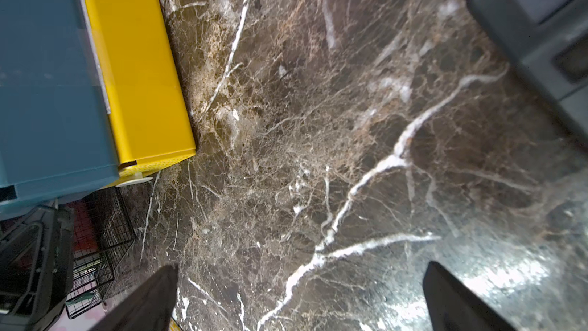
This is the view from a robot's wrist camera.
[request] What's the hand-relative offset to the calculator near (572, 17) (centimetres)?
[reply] 9.2 right, 8.6 up and 2.8 forward
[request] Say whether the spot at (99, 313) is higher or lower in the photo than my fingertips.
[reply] lower
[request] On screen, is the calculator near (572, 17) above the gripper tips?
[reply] yes
